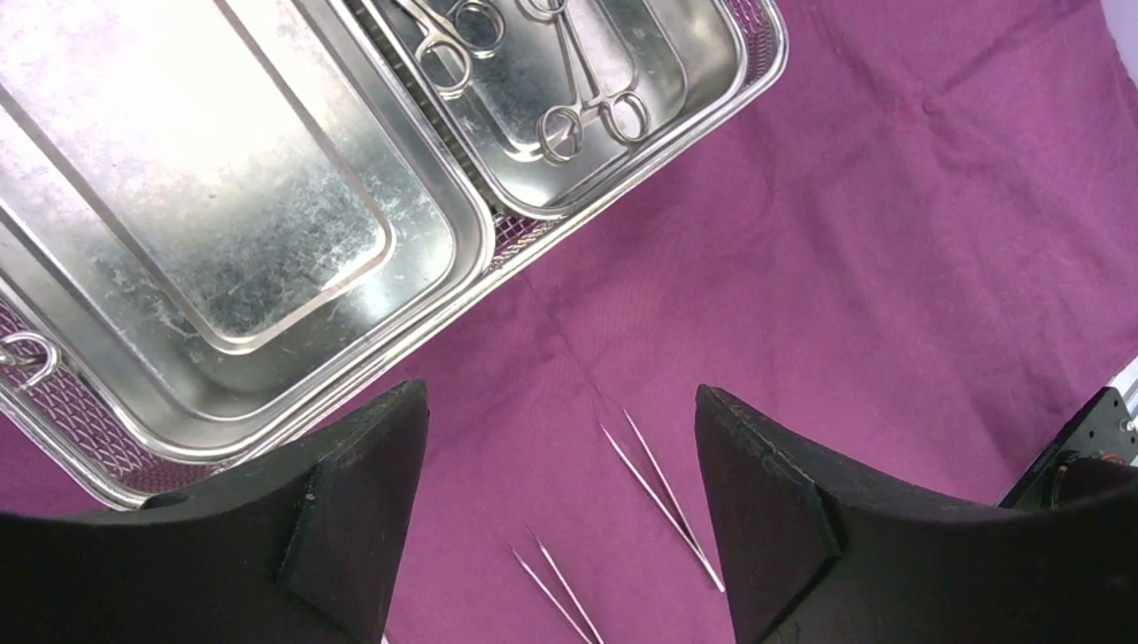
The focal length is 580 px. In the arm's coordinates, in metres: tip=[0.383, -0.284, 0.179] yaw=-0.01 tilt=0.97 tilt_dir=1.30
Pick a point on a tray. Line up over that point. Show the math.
Tray: at (144, 425)
Spot straight below the gripper: (456, 376)
Error right in the picture ≈ -0.122 m
Error up in the picture ≈ -0.015 m
Picture right, in the arm's axes = (cos(yaw), sin(yaw)) = (cos(-0.01), sin(-0.01)) = (1.000, -0.010)
Picture up, in the arm's axes = (-sin(yaw), cos(yaw)) = (0.010, 1.000)
Move = error right · picture right + error up · picture up = -0.122 · (1.000, -0.010) + (-0.015) · (0.010, 1.000) = (-0.122, -0.014) m
New position = tip + move = (0.383, -0.284) + (-0.122, -0.014) = (0.261, -0.298) m
Distance to move = √((-0.122)² + (-0.014)²) = 0.123 m
Lined up before the move (within 0.02 m)? 0.123 ≥ 0.02, so no
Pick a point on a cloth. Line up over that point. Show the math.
Cloth: at (867, 269)
Spot straight below the gripper: (456, 376)
Error right in the picture ≈ 0.277 m
Error up in the picture ≈ 0.070 m
Picture right, in the arm's axes = (cos(yaw), sin(yaw)) = (cos(-0.01), sin(-0.01)) = (1.000, -0.010)
Picture up, in the arm's axes = (-sin(yaw), cos(yaw)) = (0.010, 1.000)
Move = error right · picture right + error up · picture up = 0.277 · (1.000, -0.010) + 0.070 · (0.010, 1.000) = (0.278, 0.067) m
New position = tip + move = (0.383, -0.284) + (0.278, 0.067) = (0.661, -0.217) m
Distance to move = √(0.278² + 0.067²) = 0.286 m
Lined up before the move (within 0.02 m)? 0.286 ≥ 0.02, so no
